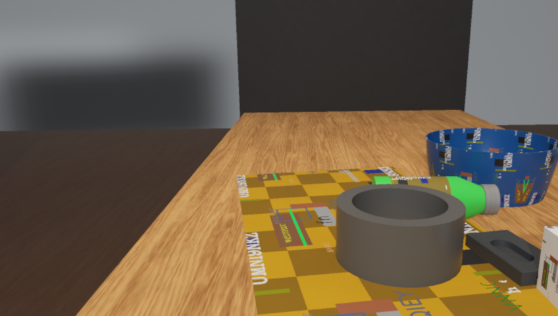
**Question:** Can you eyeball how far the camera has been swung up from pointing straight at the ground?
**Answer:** Approximately 76 deg

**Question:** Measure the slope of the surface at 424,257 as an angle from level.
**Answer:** Approximately 90 deg

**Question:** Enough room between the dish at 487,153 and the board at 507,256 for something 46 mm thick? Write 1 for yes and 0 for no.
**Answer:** 1

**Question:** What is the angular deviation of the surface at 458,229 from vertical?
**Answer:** Approximately 0 deg

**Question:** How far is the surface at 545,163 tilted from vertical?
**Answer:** Approximately 6 deg

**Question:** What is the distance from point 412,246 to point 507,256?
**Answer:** Approximately 87 mm

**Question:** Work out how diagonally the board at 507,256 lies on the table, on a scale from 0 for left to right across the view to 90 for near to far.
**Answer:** Approximately 80 deg

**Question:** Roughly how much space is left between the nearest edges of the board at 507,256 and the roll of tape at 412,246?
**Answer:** Approximately 17 mm

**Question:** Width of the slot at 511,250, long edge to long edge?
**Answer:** Approximately 18 mm

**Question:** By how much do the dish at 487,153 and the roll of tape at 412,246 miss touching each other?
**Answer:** Approximately 106 mm

